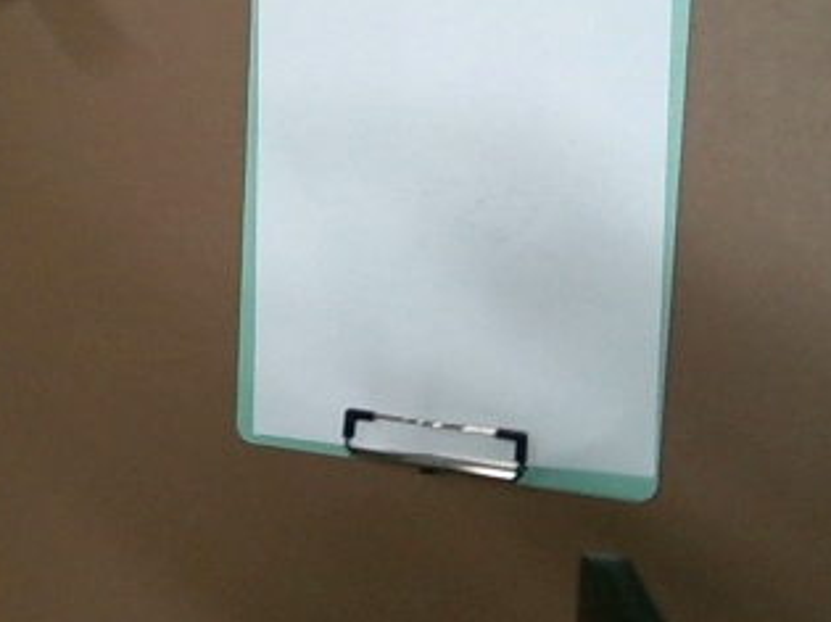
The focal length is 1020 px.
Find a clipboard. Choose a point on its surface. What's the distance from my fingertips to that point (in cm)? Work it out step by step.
Where the fingertips would meet: pixel (287, 579), depth ≈ 16.4 cm
Clipboard: pixel (468, 69), depth ≈ 50.6 cm
Ahead = object depth - fingertip depth = 50.6 - 16.4 = 34.2 cm
Right of the fingertips ≈ 6.7 cm
Down from the fingertips ≈ -12.8 cm
Straight-line distance = √(ahead² + right² + down²) = √(34.2² + 6.7² + (-12.8)²) = 37.1 cm
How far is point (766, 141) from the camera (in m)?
0.464
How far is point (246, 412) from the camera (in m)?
0.558
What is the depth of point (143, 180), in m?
0.573
